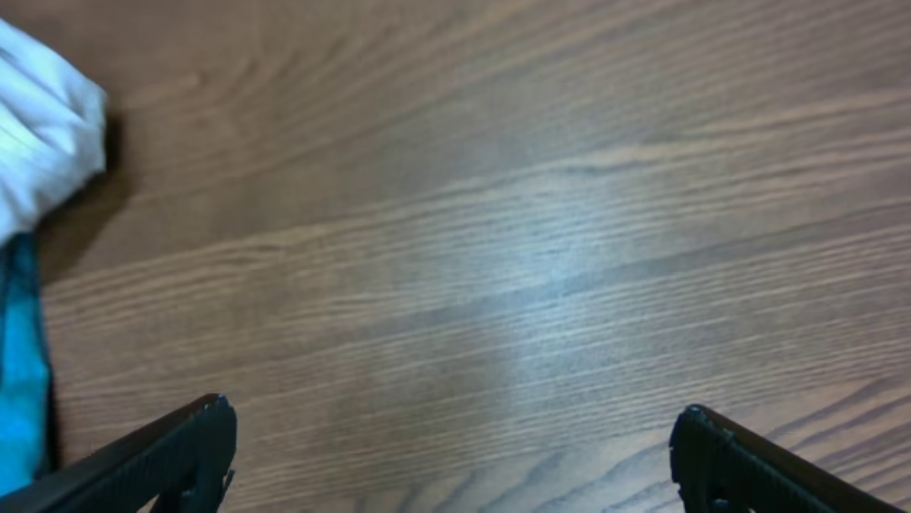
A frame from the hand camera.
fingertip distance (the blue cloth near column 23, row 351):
30.7cm
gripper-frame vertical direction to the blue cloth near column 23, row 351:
down
